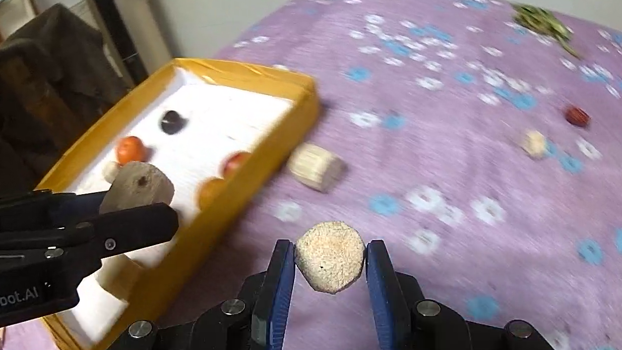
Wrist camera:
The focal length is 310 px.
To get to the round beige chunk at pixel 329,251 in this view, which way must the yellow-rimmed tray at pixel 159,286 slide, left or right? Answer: right
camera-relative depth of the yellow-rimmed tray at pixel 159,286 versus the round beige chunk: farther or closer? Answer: farther
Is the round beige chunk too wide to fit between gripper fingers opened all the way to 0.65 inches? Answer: yep
